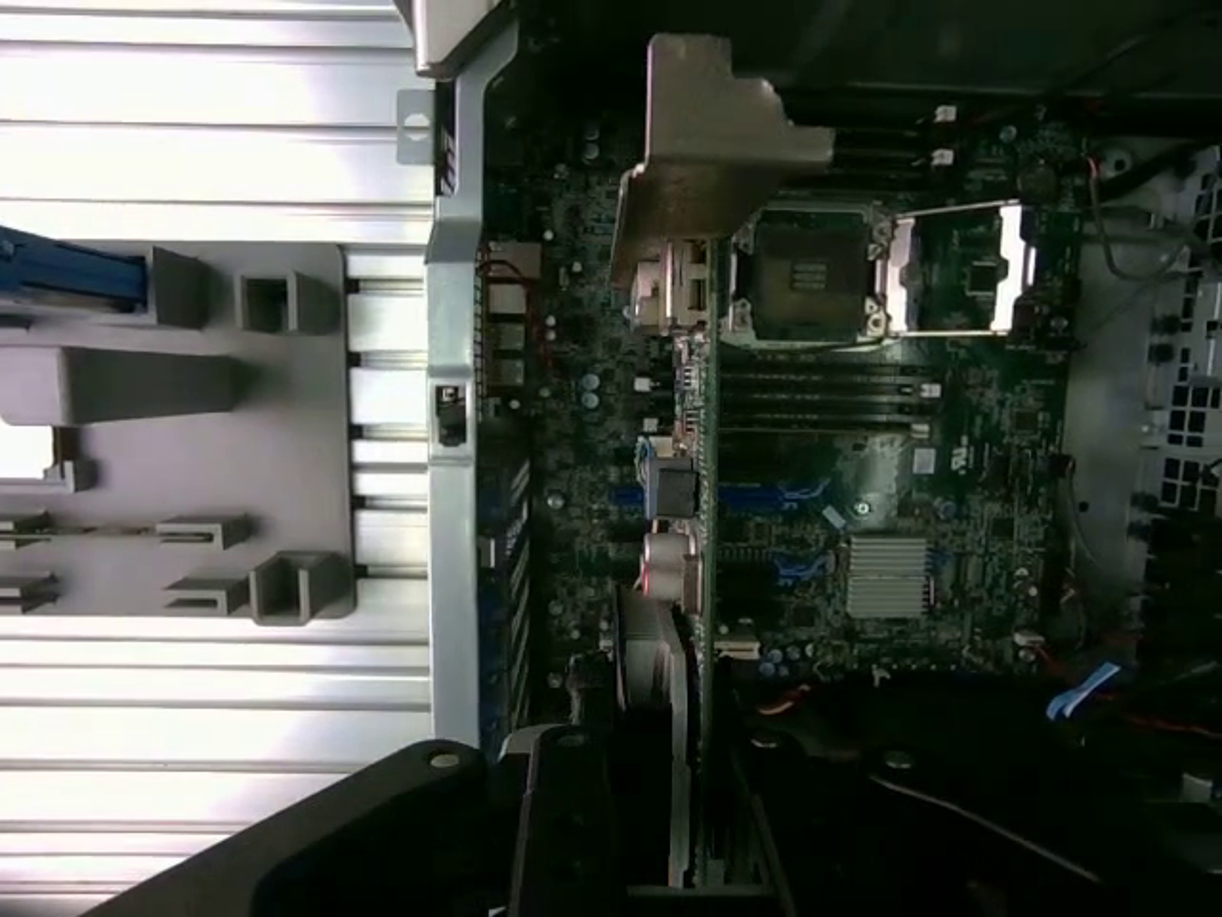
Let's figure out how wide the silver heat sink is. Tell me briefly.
About 0.042 meters.
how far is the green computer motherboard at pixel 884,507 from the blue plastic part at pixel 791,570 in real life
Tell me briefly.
I get 0.063 meters.
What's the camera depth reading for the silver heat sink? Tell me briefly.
It's about 0.405 meters away.
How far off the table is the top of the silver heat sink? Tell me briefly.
Its top is 0.020 meters up.
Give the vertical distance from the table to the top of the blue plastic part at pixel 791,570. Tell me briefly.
Its top is 0.030 meters up.
